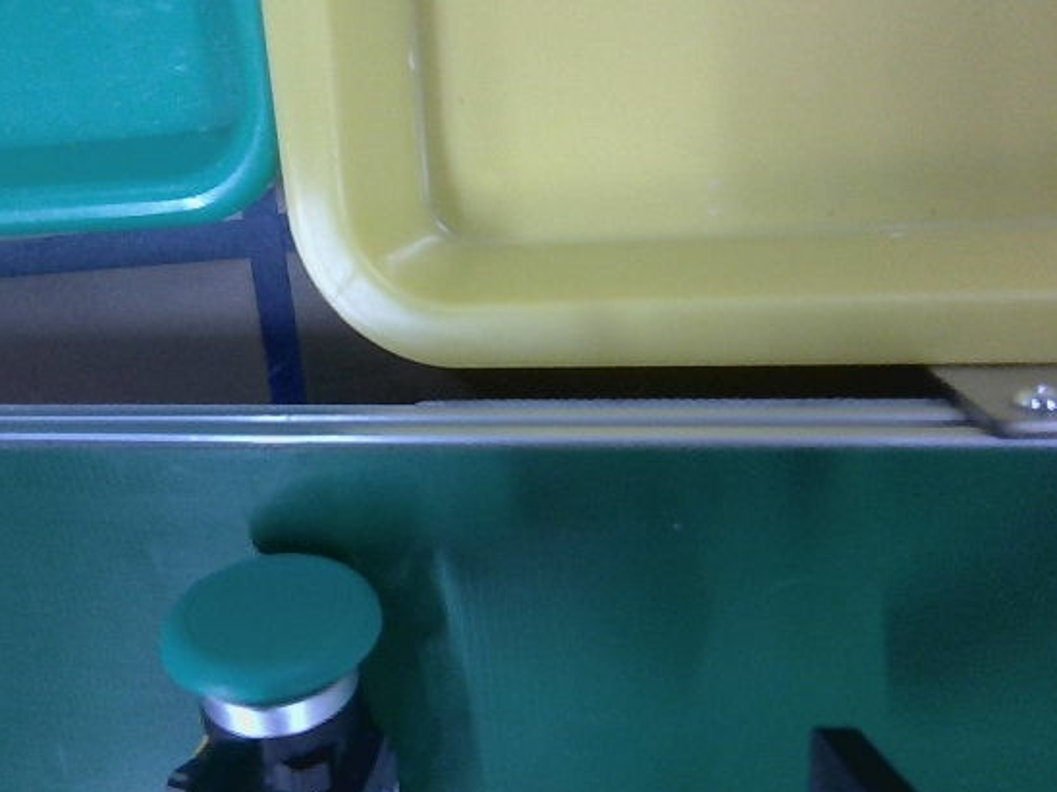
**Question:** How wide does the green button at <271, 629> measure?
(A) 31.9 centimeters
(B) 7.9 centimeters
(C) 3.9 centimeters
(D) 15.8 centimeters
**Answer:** C

